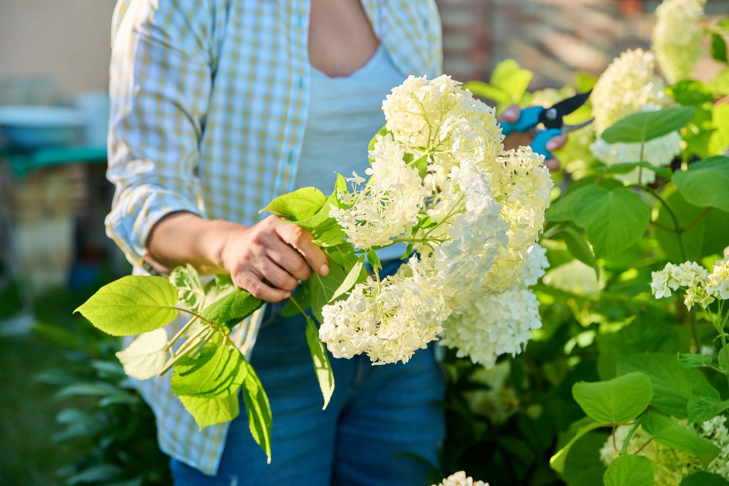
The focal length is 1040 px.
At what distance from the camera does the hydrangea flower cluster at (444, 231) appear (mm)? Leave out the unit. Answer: 957
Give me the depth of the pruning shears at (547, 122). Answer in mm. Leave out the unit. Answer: 1349
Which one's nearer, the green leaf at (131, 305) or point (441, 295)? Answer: point (441, 295)
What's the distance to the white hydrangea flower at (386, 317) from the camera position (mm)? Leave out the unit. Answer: 926
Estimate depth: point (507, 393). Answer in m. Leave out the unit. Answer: 1.621
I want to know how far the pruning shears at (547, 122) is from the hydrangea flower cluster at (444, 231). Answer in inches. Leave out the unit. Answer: 17.7
